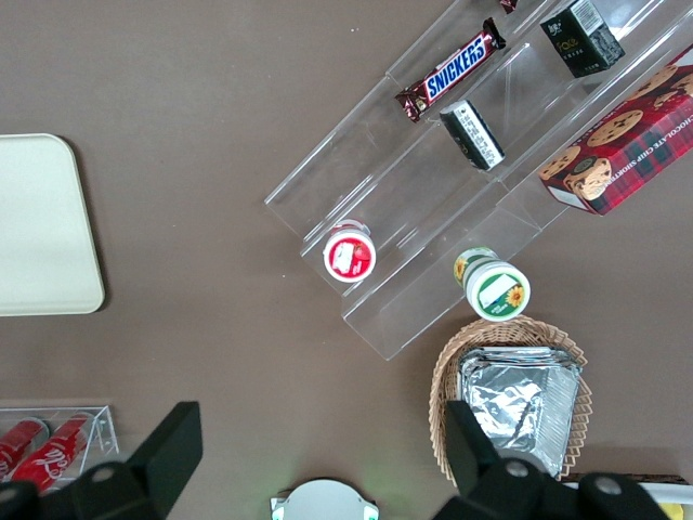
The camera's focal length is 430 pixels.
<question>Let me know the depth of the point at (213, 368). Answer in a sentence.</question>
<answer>The point at (213, 368) is at a depth of 64.9 cm.</answer>
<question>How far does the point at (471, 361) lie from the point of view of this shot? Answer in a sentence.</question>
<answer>Along the camera's viewing axis, the point at (471, 361) is 57.6 cm out.</answer>
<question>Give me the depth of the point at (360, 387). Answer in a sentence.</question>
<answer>The point at (360, 387) sits 65.5 cm from the camera.</answer>
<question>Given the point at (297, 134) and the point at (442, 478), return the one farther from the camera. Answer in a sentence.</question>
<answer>In terms of distance to the camera, between the point at (297, 134) and the point at (442, 478) the larger belongs to the point at (442, 478).</answer>
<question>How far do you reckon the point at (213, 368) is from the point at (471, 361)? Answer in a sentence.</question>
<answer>The direct distance between the point at (213, 368) and the point at (471, 361) works out to 37.7 cm.</answer>
